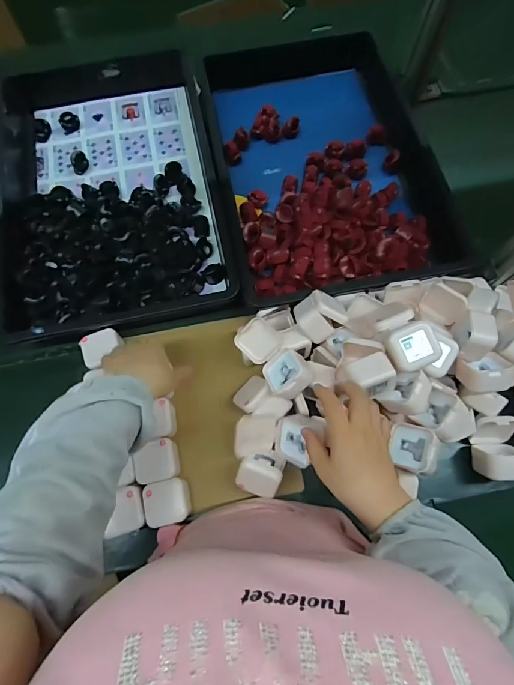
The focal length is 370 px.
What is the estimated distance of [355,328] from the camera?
0.541 metres

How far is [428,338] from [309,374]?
15.2cm

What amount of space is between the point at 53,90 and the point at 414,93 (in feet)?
2.332

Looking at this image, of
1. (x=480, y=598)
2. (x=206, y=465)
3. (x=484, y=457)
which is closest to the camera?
(x=480, y=598)

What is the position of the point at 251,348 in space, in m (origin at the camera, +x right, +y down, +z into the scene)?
(-0.008, 0.009, 0.523)

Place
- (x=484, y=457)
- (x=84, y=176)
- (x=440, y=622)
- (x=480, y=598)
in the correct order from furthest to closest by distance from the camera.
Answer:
(x=84, y=176) > (x=484, y=457) > (x=480, y=598) > (x=440, y=622)

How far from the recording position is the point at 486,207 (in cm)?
61.4

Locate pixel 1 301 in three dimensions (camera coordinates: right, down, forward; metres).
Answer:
(-0.375, -0.061, 0.540)

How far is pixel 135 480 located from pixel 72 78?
0.760 m

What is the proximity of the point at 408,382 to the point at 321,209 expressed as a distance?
1.066ft

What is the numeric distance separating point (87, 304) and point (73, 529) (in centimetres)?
38.1

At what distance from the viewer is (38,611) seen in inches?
10.15

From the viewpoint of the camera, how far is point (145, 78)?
731mm

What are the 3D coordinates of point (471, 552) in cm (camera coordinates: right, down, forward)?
(18.8, 18.4, 32.2)

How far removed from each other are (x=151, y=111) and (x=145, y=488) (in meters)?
0.715

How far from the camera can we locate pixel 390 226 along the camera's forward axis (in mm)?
646

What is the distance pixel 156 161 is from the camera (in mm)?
711

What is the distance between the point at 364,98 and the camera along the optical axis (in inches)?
29.42

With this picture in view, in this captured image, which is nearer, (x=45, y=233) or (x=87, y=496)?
(x=87, y=496)

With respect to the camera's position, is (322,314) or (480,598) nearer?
(480,598)

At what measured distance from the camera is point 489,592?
0.307 m

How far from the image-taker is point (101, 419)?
1.135 ft

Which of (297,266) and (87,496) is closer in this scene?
(87,496)
